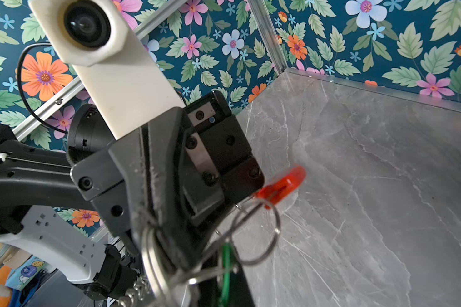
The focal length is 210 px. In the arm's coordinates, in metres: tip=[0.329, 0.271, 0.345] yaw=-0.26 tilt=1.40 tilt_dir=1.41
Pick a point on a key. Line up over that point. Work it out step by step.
Key: pixel (225, 267)
Going straight down, the gripper lands at: (216, 257)
Offset right in the image ≈ 0.010 m
Offset up in the image ≈ -0.010 m
Image right, in the arm's axes = (cos(yaw), sin(yaw)) = (cos(-0.26), sin(-0.26)) = (0.966, -0.257)
Image up, in the arm's axes = (-sin(yaw), cos(yaw)) = (0.257, 0.966)
Move = offset right × image right + offset up × image up = 0.010 × (0.966, -0.257) + (-0.010) × (0.257, 0.966) = (0.007, -0.012) m
Goal = tip + move = (0.329, 0.271) + (0.007, -0.012) = (0.336, 0.259) m
Length of the move = √(0.007² + (-0.012)²) = 0.014 m
Lined up before moving (within 0.02 m)? 0.014 < 0.02, so yes
